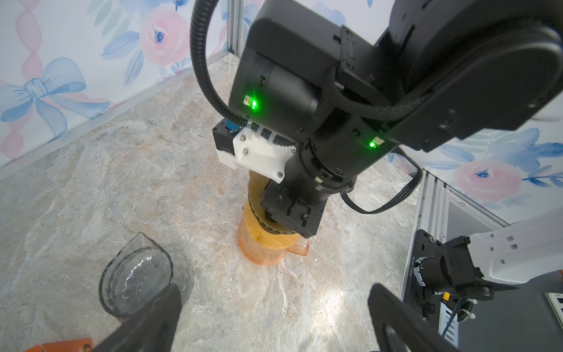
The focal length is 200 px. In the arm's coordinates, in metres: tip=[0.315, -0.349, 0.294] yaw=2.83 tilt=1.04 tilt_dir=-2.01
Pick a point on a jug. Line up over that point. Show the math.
Jug: pixel (137, 274)
Going straight down, the gripper lands at: (239, 307)
Gap right in the picture ≈ -0.166 m
Gap up in the picture ≈ 0.042 m
Picture right, in the arm's axes = (cos(yaw), sin(yaw)) = (cos(2.83), sin(2.83)) = (-0.952, 0.307)
Picture up, in the arm's axes = (-sin(yaw), cos(yaw)) = (-0.307, -0.952)
Move = gap right × picture right + gap up × picture up = -0.166 × (-0.952, 0.307) + 0.042 × (-0.307, -0.952) = (0.145, -0.091) m
Target = tip + move = (0.315, -0.349) + (0.145, -0.091) = (0.460, -0.440) m
Distance to move = √(0.145² + (-0.091)²) = 0.171 m
Lined up already (within 0.02 m)? 0.171 ≥ 0.02, so no
